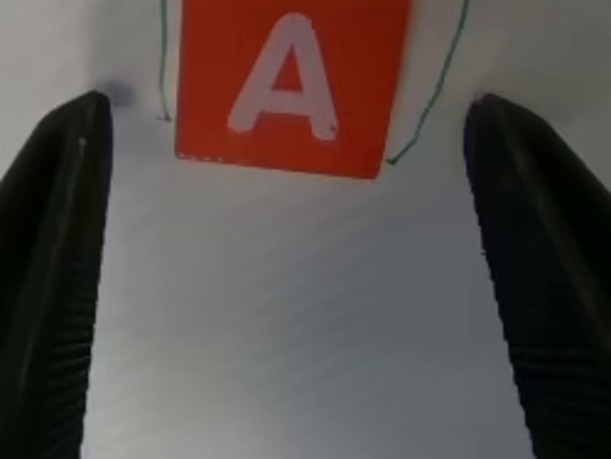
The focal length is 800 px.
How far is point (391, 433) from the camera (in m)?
0.15
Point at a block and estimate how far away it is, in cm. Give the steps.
Location: (290, 57)
Edges: (180, 47), (397, 68)
Size in pixels = √((397 - 180)² + (68 - 47)²) = 218 px
Actual size ≈ 2.9 cm
Distance from the camera = focal length · actual size / size in pixels = 800 · 2.9 / 218 = 10.6 cm
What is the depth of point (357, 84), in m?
0.11
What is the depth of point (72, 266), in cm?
9.9
